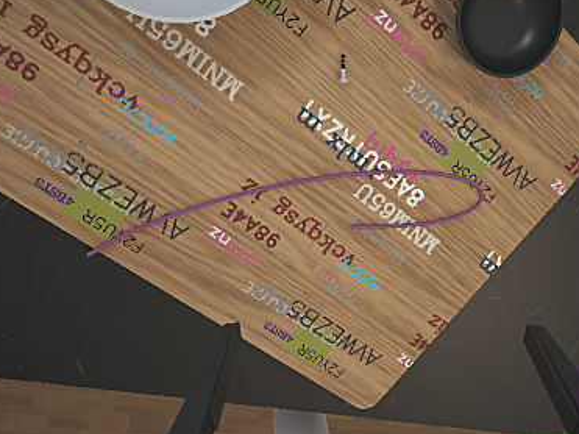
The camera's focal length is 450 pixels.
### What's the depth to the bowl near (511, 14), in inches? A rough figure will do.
14 in

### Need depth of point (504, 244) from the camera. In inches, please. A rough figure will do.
16 in

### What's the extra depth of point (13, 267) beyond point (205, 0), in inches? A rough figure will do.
3 in

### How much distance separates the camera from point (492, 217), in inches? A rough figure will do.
16 in

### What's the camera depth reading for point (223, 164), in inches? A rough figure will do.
15 in

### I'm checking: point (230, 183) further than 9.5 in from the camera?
Yes

